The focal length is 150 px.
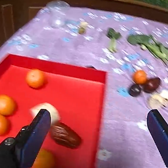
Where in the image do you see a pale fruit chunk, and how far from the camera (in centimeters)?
(54,113), 21.2 centimeters

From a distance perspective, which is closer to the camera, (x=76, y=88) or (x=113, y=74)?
(x=76, y=88)

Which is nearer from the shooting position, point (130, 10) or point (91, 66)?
point (91, 66)

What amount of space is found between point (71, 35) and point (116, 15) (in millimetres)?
349

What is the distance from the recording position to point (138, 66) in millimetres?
362

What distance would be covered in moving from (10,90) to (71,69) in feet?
0.45

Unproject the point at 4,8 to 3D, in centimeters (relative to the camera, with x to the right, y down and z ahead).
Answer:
(-82.4, -72.7, 115.5)

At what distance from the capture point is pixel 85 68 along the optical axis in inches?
11.41

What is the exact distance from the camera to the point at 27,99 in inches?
10.29

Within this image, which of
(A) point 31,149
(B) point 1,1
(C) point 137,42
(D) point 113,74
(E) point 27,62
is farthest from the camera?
(B) point 1,1

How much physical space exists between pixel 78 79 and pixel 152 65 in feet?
0.72

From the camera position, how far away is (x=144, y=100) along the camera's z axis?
0.921ft

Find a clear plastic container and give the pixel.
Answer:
[58, 14]

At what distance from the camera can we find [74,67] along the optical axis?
0.967 feet

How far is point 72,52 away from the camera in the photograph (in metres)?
0.39

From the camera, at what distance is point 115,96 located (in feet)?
0.94

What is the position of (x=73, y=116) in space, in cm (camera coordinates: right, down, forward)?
(-1.9, 5.6, 24.5)

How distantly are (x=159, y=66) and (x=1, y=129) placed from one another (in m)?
0.41

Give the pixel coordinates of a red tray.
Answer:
(76, 68)

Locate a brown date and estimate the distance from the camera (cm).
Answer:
(65, 135), 19.1 cm

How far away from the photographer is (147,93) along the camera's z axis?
295 mm
